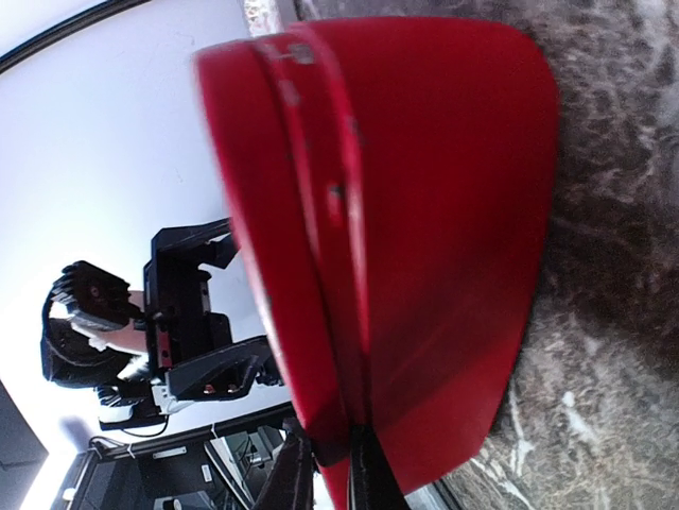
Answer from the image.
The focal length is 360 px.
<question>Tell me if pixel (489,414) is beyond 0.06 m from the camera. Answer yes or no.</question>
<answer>Yes</answer>
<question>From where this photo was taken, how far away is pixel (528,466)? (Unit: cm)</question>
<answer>12 cm</answer>
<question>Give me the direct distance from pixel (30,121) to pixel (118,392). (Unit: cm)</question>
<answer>68 cm</answer>
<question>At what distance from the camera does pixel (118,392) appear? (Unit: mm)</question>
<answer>307 mm</answer>
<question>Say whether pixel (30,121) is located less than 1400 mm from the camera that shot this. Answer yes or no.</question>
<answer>Yes</answer>
